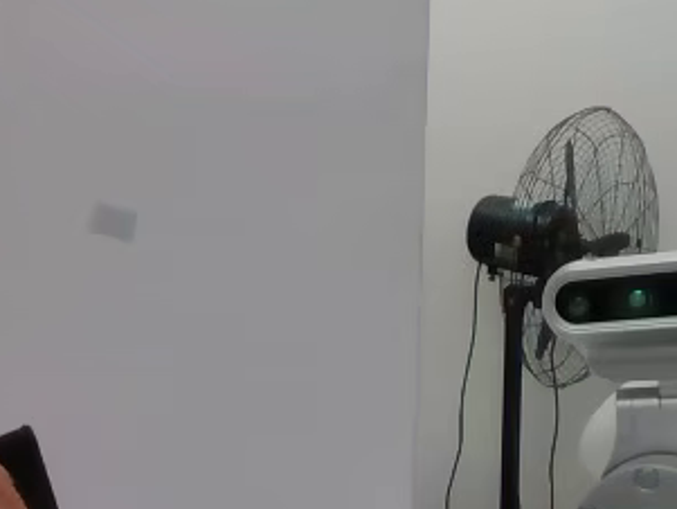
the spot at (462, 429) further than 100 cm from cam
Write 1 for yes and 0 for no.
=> 1
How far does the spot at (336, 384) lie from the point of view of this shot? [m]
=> 0.865
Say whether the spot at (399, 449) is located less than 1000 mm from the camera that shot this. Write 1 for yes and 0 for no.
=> 1
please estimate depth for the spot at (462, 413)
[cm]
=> 230.5
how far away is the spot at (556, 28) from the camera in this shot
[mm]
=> 2218
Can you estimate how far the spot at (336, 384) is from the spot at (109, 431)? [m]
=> 0.151
